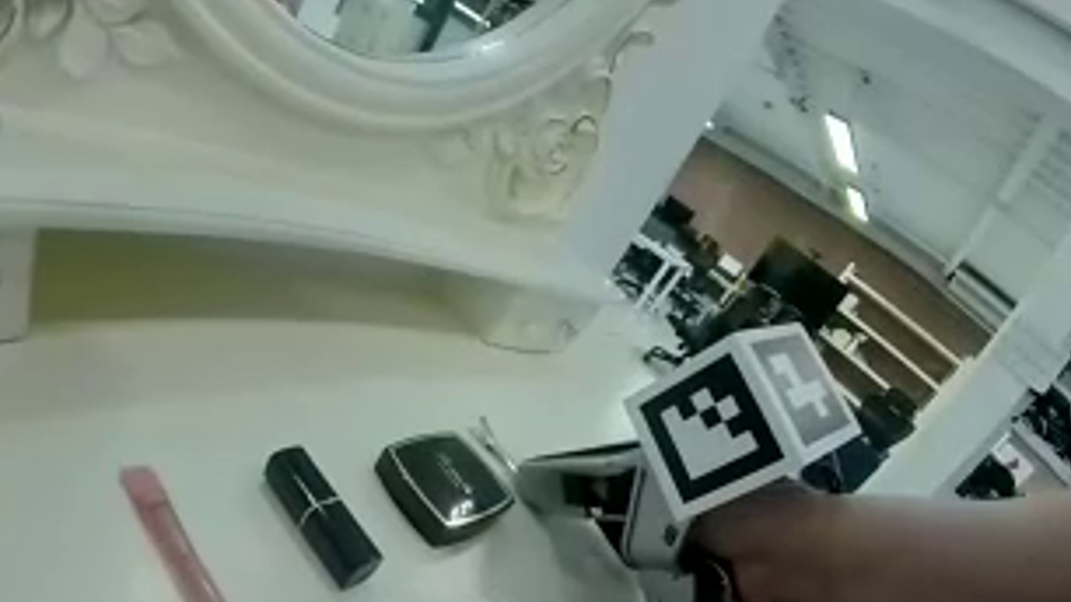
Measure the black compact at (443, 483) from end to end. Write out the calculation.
Physical size ≈ 7.0 cm
Opposite edges: (411, 440), (482, 535)
Apparent size = sqrt((482 - 411)^2 + (535 - 440)^2) = 119 px
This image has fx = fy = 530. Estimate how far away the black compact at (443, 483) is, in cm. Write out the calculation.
Depth = focal length * physical size / apparent size = 530 * 7.0 / 119 = 31.2 cm
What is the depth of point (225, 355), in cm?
32.1
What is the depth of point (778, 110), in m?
3.875
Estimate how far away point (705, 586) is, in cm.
25.2
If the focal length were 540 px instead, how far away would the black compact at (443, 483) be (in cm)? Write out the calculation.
Depth = focal length * physical size / apparent size = 540 * 7.0 / 119 = 31.8 cm
